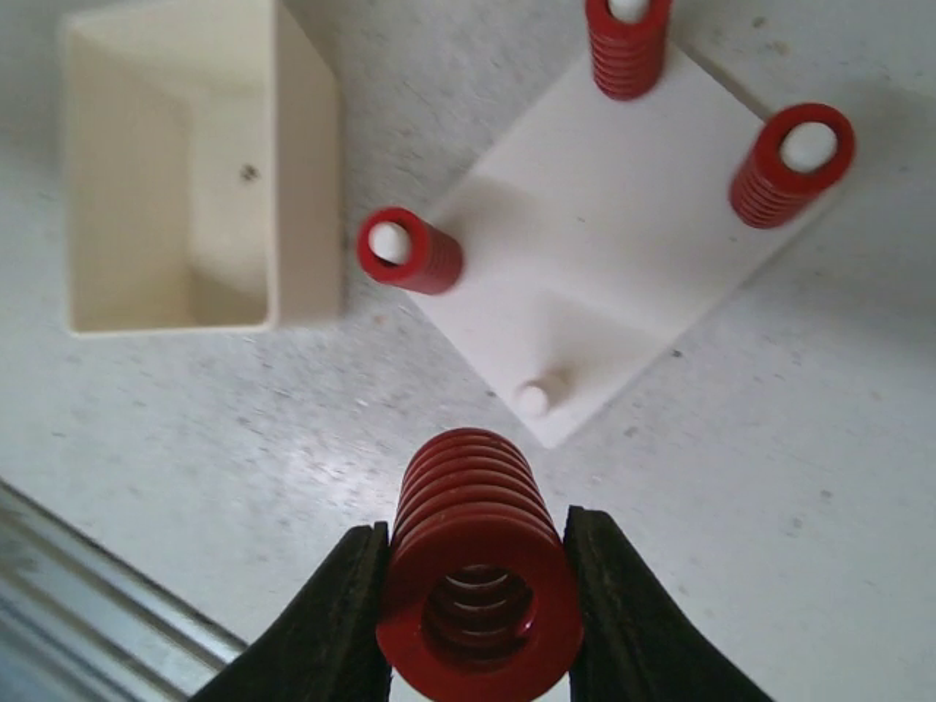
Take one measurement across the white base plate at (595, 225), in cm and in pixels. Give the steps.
Real span ≈ 16.7 cm
Edge pixels: (461, 352), (738, 101)
Span in the image = √((738 − 461)² + (352 − 101)²) = 374 px
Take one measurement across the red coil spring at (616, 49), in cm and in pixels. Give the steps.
Real span ≈ 2.9 cm
Edge pixels: (591, 49), (664, 49)
Span in the image = 664 − 591 = 73 px
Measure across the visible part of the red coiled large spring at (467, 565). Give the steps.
Real span ≈ 2.5 cm
Edge pixels: (391, 565), (568, 565)
Span in the image = 568 − 391 = 177 px
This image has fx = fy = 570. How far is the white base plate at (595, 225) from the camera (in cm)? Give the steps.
Depth = focal length × real span / span in the image = 570 × 16.7 / 374 = 25.5 cm
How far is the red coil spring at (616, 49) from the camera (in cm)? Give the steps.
Depth = focal length × real span / span in the image = 570 × 2.9 / 73 = 22.6 cm
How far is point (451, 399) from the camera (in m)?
0.28
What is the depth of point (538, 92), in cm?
27.1
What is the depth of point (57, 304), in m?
0.34
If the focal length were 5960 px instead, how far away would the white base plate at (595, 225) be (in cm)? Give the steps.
Depth = focal length × real span / span in the image = 5960 × 16.7 / 374 = 266.1 cm
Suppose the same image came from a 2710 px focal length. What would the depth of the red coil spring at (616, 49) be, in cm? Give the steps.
Depth = focal length × real span / span in the image = 2710 × 2.9 / 73 = 107.7 cm
